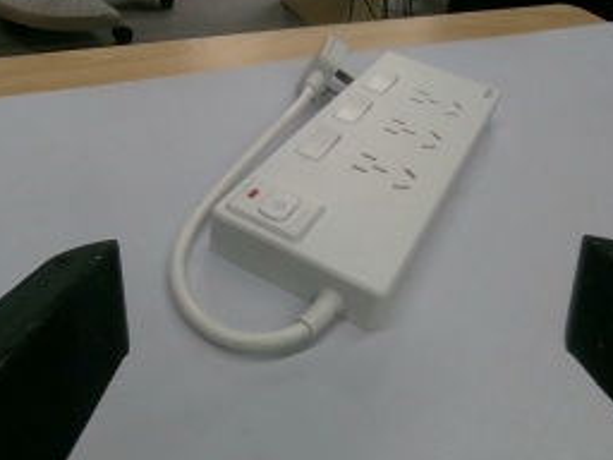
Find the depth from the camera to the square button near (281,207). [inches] 9.2 in
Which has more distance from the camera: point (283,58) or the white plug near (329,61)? Point (283,58)
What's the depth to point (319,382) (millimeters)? 205 mm
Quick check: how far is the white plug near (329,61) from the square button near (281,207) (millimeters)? 145 mm
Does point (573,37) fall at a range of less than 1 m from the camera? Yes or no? Yes
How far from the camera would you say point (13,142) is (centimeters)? 28.5 cm
